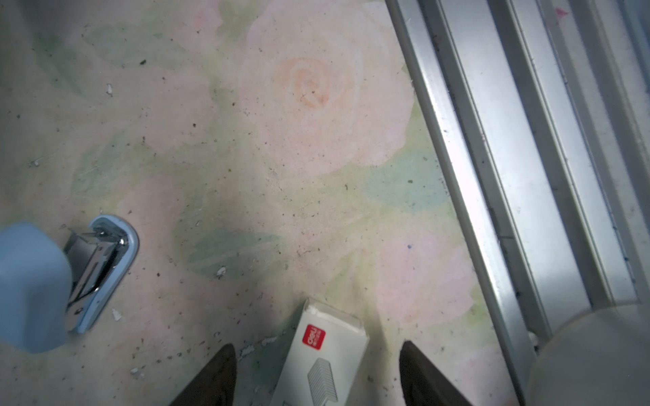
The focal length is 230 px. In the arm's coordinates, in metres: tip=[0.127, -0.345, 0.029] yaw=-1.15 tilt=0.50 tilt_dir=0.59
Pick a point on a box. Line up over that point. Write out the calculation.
Box: pixel (330, 339)
Spot straight below the gripper: (314, 348)
Gap right in the image ≈ 0.007 m
Gap up in the image ≈ 0.003 m
Image right, in the arm's axes = (cos(yaw), sin(yaw)) = (cos(-1.15), sin(-1.15)) = (0.408, -0.913)
Image up, in the arm's axes = (-sin(yaw), cos(yaw)) = (0.913, 0.408)
Move = gap right · image right + gap up · image up = 0.007 · (0.408, -0.913) + 0.003 · (0.913, 0.408) = (0.006, -0.005) m
Goal = tip + move = (0.127, -0.345) + (0.006, -0.005) = (0.133, -0.350) m
Length of the move = √(0.006² + (-0.005)²) = 0.008 m
Lined up before moving (within 0.02 m)? 0.008 < 0.02, so yes
